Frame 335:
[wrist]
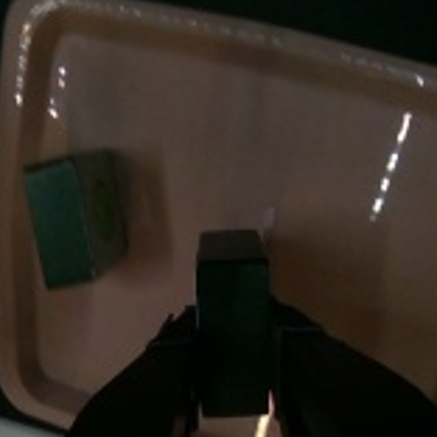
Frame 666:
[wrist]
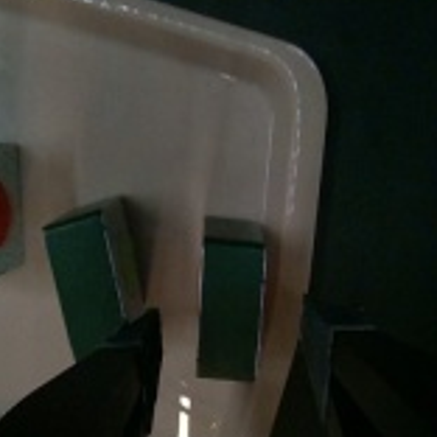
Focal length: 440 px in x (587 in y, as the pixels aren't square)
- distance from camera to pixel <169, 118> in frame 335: 19 centimetres
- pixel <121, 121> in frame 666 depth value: 19 centimetres
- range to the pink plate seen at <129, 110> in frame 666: 19 centimetres
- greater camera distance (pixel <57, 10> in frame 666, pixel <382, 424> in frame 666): pixel <57, 10> in frame 666
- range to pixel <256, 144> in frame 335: 19 centimetres
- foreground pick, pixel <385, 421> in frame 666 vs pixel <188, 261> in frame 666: pixel <385, 421> in frame 666
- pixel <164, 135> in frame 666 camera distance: 19 centimetres
